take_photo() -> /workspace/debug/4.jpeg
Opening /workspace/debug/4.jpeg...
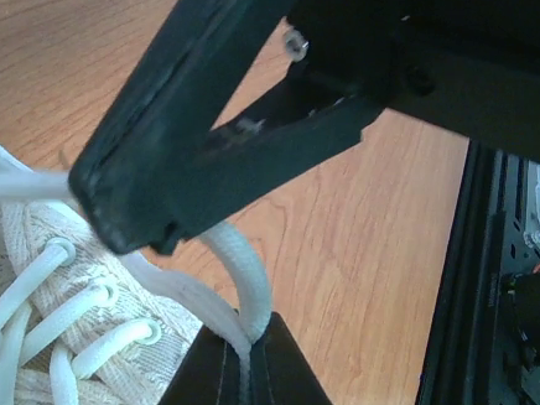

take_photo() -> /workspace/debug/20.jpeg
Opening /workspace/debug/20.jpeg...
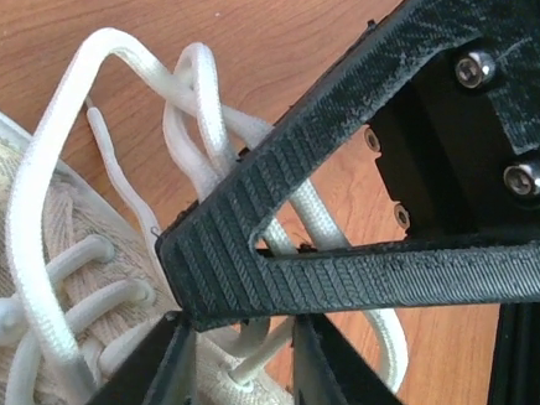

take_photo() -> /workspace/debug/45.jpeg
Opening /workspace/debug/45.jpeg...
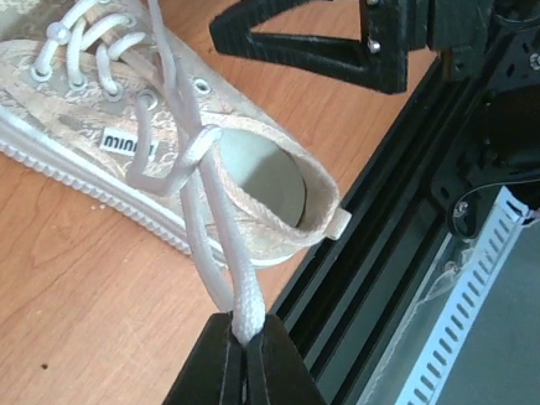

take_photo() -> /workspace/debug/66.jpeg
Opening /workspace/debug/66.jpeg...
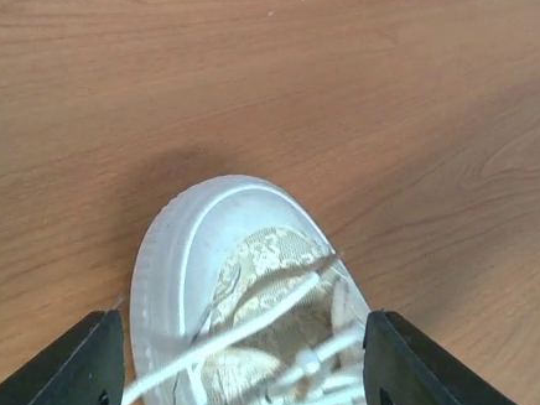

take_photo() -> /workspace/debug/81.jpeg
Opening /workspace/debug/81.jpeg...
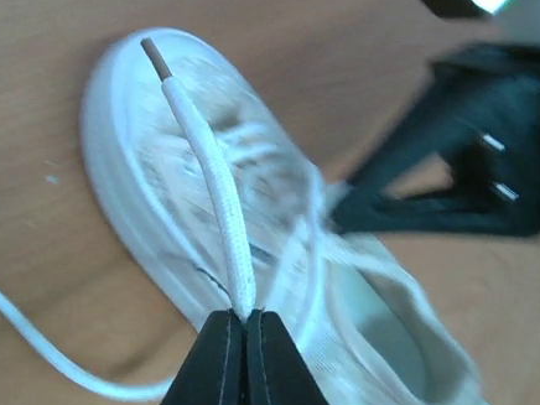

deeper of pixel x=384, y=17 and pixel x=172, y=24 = pixel x=384, y=17
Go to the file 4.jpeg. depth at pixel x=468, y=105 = 4.0 inches
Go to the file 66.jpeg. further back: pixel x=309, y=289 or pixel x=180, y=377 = pixel x=309, y=289
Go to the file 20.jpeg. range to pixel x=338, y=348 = 3.0 inches
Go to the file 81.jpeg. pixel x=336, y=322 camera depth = 8.1 inches
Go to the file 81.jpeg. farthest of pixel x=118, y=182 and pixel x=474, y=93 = pixel x=118, y=182
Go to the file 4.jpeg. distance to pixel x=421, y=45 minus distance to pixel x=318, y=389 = 1.3 inches
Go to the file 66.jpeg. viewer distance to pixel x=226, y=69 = 11.4 inches
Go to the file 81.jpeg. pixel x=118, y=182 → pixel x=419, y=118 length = 5.4 inches
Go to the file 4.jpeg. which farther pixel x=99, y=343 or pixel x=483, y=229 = pixel x=483, y=229
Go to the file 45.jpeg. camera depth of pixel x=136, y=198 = 9.1 inches
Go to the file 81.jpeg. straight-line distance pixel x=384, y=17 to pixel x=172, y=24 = 7.8 inches
